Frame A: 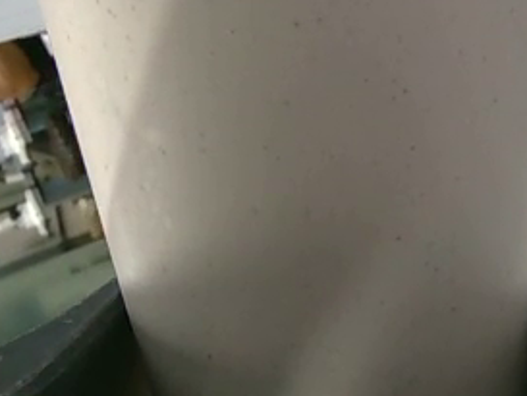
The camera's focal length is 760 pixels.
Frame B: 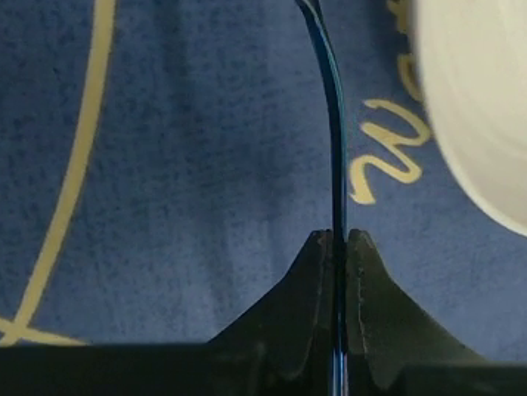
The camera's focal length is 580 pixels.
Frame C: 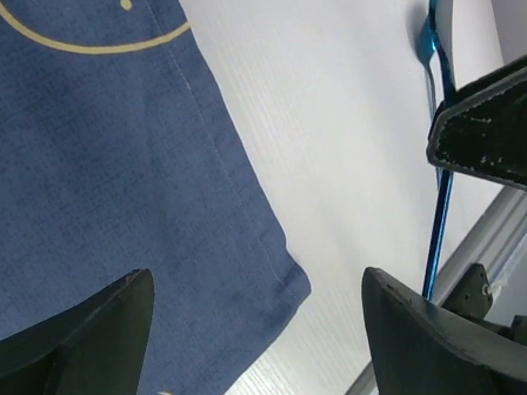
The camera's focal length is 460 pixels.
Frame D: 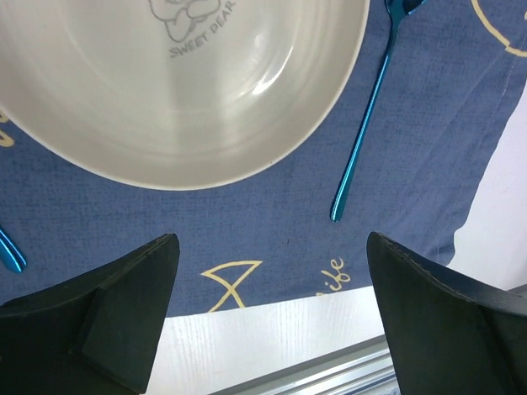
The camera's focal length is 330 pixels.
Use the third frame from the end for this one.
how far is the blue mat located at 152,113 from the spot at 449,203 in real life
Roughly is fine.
4 inches
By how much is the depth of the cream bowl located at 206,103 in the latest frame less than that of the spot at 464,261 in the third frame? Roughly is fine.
14 inches
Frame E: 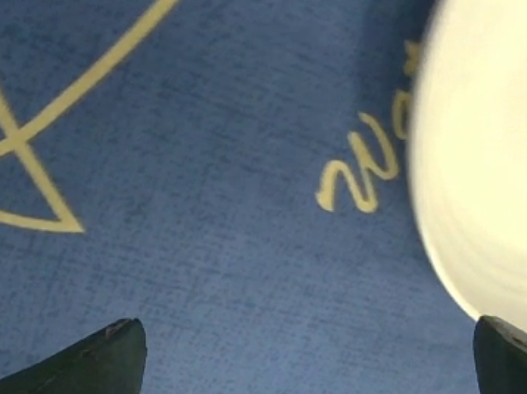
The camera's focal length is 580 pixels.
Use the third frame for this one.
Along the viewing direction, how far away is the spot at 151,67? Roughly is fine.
11 inches
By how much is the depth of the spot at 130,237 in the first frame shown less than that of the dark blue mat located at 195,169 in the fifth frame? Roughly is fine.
3 inches
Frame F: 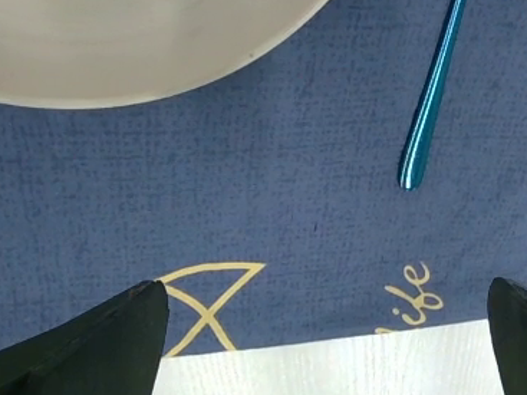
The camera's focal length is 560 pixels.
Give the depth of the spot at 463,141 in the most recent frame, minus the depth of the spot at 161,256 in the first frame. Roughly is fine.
5 inches
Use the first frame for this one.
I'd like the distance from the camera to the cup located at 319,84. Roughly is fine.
3 inches
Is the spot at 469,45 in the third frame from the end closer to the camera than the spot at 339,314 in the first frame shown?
no
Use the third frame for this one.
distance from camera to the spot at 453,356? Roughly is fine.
3 inches
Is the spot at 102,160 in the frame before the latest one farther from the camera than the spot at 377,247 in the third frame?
no
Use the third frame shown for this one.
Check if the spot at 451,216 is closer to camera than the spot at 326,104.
no
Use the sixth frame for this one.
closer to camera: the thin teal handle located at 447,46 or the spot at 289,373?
the thin teal handle located at 447,46
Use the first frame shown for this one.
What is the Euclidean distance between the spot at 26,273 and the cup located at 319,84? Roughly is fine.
208 inches
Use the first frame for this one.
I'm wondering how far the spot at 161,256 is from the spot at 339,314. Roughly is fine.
1 inch
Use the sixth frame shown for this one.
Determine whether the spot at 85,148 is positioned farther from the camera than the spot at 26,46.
yes
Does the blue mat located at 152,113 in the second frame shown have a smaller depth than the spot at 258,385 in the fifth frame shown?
yes
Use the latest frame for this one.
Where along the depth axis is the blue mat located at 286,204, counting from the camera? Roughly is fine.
9 inches
